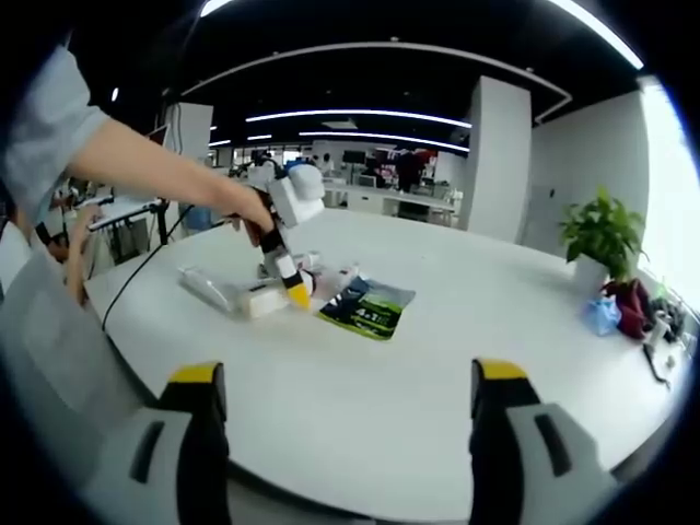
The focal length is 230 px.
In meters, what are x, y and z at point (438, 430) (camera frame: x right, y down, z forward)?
(0.086, 0.161, 0.162)

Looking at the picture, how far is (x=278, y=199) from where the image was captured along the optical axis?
10.77 inches

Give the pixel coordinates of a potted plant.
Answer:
(599, 235)

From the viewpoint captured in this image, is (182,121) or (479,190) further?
(182,121)

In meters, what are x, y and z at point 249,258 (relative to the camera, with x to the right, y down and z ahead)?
(-0.229, -0.006, 0.505)

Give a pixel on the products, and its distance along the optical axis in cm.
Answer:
[365,308], 35.4 cm

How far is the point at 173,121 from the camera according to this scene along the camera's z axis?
2.790 meters

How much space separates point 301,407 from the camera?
7.30 inches

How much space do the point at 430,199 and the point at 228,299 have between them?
2942 mm

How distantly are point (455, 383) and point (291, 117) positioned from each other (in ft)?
19.168

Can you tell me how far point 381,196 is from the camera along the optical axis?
2399 mm

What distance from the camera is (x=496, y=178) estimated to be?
2.138m

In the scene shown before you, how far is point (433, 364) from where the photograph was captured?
249mm

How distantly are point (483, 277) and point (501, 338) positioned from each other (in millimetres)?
266

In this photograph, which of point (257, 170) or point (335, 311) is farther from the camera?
point (257, 170)

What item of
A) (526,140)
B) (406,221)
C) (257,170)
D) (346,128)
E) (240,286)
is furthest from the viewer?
(346,128)

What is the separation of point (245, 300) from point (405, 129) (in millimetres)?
5656

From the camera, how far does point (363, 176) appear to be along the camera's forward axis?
376.9 cm

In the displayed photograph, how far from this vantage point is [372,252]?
0.620 meters

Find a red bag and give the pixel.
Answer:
[632, 300]
